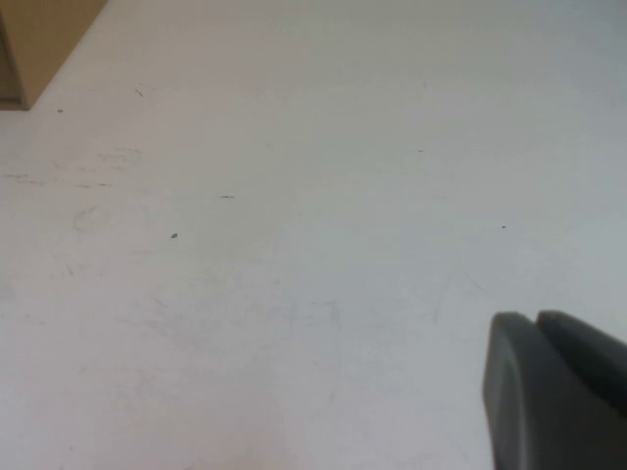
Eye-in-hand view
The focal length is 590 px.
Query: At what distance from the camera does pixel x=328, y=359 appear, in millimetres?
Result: about 283 millimetres
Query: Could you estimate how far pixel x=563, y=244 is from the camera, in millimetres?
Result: about 351 millimetres
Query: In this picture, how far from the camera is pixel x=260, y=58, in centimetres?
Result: about 54 centimetres
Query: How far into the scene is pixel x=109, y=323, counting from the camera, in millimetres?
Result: about 297 millimetres
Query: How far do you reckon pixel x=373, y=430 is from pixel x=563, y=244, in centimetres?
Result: about 17 centimetres
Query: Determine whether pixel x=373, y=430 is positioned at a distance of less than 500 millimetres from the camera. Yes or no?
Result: yes
